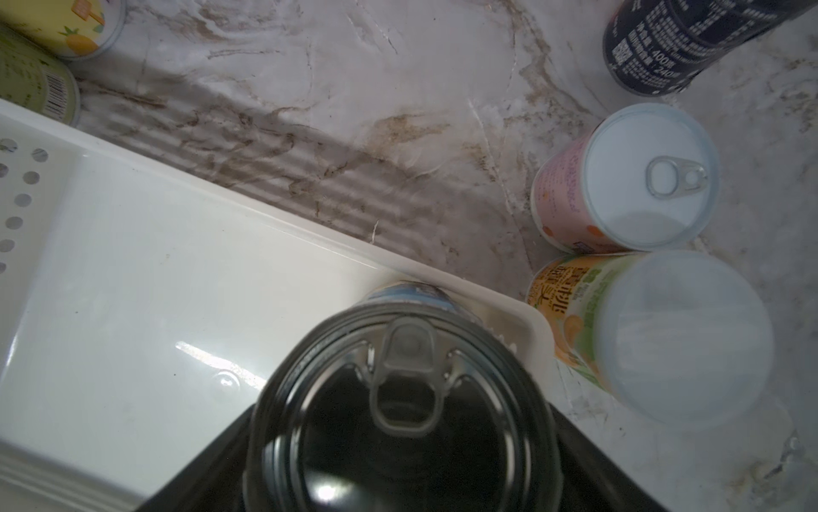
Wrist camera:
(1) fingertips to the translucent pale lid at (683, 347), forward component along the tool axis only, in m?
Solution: 0.035
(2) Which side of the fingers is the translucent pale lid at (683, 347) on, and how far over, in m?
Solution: right by 0.123
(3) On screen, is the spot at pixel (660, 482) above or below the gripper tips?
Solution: below
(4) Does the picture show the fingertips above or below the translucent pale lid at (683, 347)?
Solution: below
